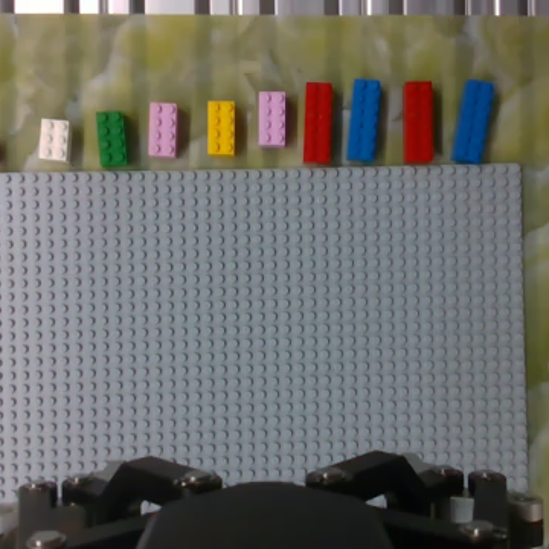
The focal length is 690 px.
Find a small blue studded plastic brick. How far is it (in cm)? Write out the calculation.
Position in the image: (366, 101)
Edges: (360, 161), (368, 79)
Span in the image = sqrt((368 - 360)**2 + (161 - 79)**2) = 82 px
True span ~ 4.9 cm
Distance = focal length * true span / span in the image = 690 * 4.9 / 82 = 41.2 cm
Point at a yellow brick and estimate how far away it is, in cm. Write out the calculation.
Position in the image: (220, 107)
Edges: (221, 101), (221, 154)
Span in the image = 154 - 101 = 53 px
True span ~ 3.2 cm
Distance = focal length * true span / span in the image = 690 * 3.2 / 53 = 41.7 cm
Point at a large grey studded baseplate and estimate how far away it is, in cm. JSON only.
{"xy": [247, 322], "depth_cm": 41.8}
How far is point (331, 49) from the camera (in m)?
0.42
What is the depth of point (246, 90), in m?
0.42
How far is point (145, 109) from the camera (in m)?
0.42
